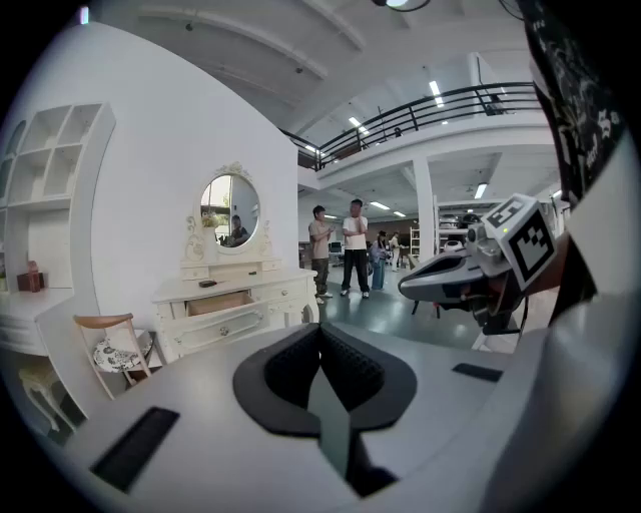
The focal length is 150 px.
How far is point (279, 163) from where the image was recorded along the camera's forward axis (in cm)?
130.5

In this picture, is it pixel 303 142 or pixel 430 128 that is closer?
pixel 430 128

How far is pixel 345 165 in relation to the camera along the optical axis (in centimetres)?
312.1

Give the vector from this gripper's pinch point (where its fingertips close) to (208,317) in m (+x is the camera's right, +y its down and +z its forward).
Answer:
(-0.391, 0.171, 0.320)

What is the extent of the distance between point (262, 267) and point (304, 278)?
0.356m

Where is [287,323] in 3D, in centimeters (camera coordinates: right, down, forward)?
(-21.5, 48.1, 95.7)

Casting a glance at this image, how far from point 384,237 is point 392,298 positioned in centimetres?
170.2

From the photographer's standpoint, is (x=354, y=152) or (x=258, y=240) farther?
(x=354, y=152)

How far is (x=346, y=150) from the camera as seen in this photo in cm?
336.0

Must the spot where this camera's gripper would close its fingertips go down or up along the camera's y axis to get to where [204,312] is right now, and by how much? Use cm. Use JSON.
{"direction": "down", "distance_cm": 25.3}

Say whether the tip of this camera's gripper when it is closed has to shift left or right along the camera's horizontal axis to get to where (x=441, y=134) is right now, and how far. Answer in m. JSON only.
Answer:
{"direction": "right", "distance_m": 1.903}

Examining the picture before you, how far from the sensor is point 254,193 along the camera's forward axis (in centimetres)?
116.1

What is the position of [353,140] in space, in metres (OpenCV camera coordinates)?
(0.846, -2.827, 3.250)

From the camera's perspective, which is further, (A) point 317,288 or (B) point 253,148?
(A) point 317,288

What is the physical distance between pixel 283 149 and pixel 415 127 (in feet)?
8.387

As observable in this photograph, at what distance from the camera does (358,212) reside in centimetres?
256.1

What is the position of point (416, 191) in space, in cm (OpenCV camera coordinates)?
(289.1, -181.9, 388.4)

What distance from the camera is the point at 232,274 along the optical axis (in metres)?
0.985

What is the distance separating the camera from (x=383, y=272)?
3381 millimetres

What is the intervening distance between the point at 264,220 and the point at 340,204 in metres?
4.168

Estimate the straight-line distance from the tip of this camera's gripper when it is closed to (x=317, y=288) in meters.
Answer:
2.424

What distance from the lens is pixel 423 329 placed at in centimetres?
134.8

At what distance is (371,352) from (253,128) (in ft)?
5.439

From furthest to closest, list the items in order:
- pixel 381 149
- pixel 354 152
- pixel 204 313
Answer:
pixel 354 152, pixel 381 149, pixel 204 313

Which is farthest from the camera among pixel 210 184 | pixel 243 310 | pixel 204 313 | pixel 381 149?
pixel 381 149

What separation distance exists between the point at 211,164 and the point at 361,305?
2.435 meters

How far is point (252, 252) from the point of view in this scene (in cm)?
115.1
